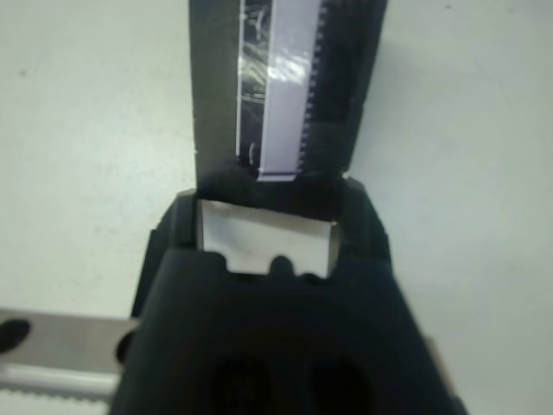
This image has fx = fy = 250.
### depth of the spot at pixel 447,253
135 millimeters

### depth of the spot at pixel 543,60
138 millimeters

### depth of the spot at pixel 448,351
137 millimeters

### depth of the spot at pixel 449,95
140 millimeters

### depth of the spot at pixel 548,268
135 millimeters

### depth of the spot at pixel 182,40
150 millimeters

